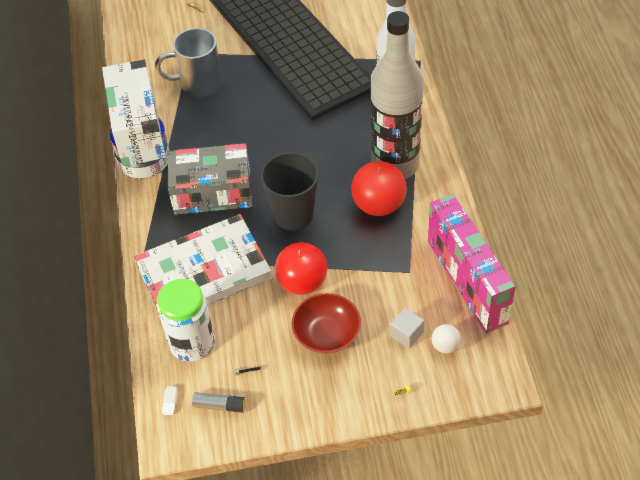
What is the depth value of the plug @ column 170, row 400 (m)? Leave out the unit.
1.47
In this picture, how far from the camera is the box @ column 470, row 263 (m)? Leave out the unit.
1.47
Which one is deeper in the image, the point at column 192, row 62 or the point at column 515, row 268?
point at column 515, row 268
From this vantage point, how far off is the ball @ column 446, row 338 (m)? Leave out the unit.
1.47
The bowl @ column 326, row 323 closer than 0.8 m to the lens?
no
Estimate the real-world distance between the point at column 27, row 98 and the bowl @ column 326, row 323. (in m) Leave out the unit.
0.99
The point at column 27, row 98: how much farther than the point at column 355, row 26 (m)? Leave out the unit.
0.31
